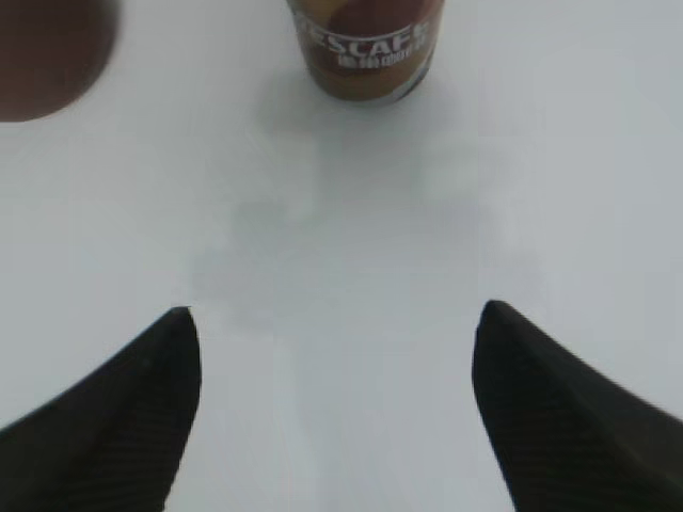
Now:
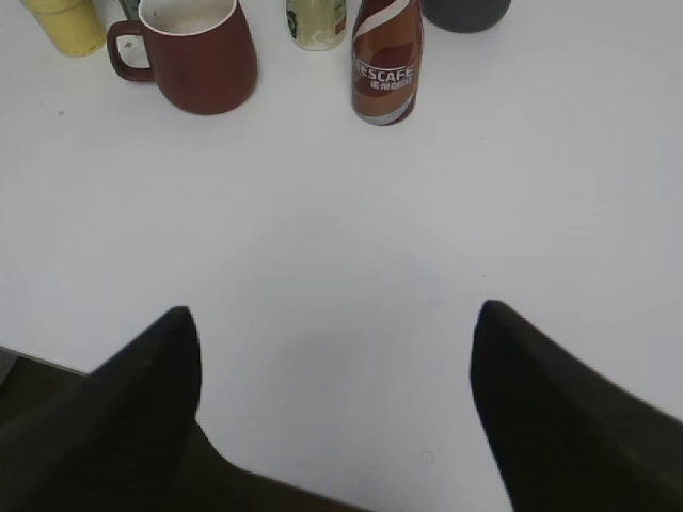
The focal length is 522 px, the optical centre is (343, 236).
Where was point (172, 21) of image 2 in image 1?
out of view
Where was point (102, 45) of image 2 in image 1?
out of view
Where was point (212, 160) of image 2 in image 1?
[65, 216]
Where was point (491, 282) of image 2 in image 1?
hidden
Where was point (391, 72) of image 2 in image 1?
[380, 40]
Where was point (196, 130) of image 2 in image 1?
[26, 150]
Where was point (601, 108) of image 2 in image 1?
out of view
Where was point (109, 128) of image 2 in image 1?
out of view
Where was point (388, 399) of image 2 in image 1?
out of view
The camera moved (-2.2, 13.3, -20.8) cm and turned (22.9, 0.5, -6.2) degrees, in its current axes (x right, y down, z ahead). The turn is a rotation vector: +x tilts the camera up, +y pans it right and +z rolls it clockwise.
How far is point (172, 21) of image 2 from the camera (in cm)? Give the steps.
Same point in image 1: out of view, so can't triangulate
Depth by eye ≈ 45.0 cm
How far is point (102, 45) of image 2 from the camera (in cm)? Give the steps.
Same point in image 1: out of view, so can't triangulate
Depth by eye ≈ 50.1 cm
